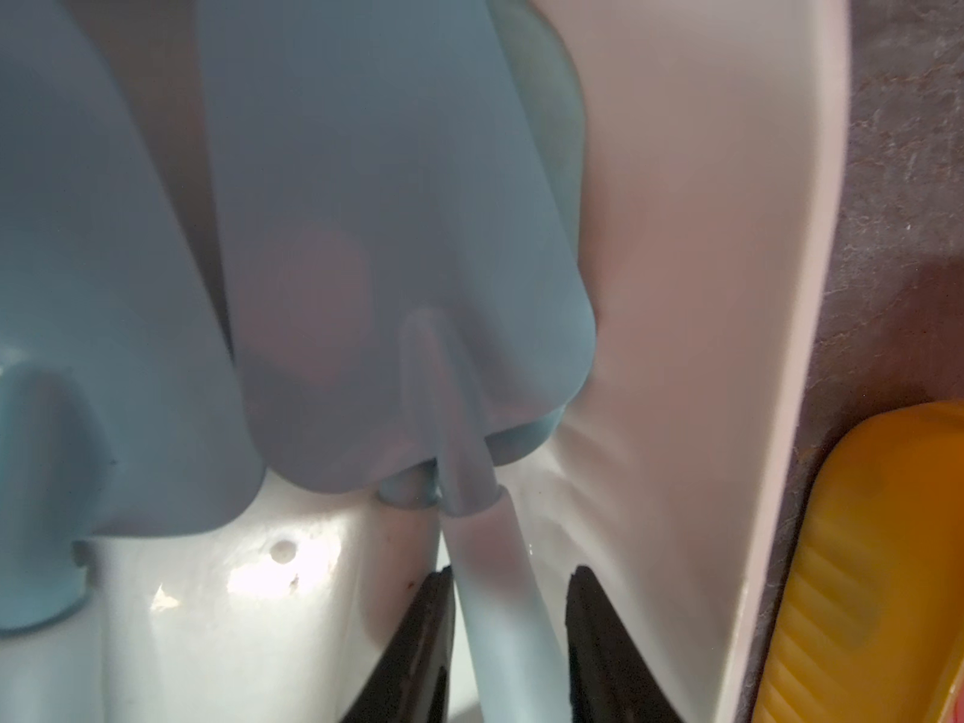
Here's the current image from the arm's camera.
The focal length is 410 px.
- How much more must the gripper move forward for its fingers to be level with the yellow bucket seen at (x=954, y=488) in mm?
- 49 mm.
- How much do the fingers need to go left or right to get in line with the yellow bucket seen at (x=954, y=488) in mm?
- 162 mm to the right.
